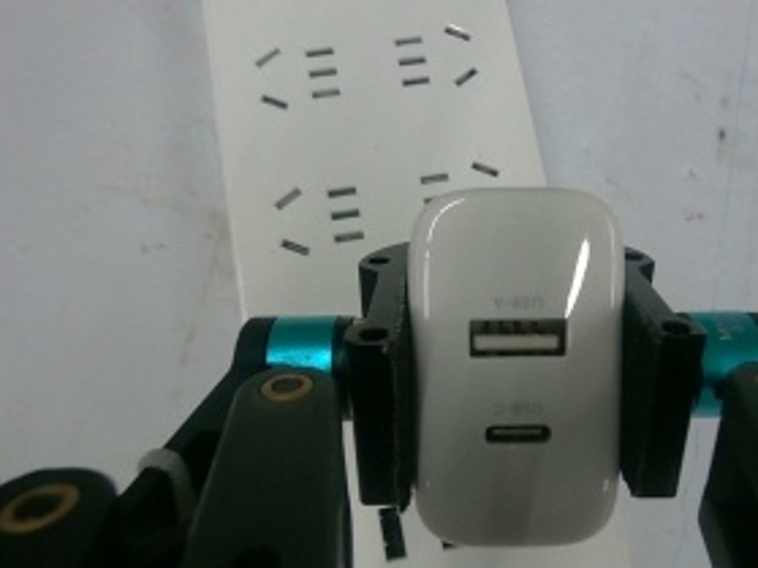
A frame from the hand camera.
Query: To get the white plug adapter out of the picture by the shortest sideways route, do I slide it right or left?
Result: right
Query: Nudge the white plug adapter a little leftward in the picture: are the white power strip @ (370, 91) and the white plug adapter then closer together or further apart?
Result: closer together
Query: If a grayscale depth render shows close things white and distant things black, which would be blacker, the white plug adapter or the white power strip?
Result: the white power strip
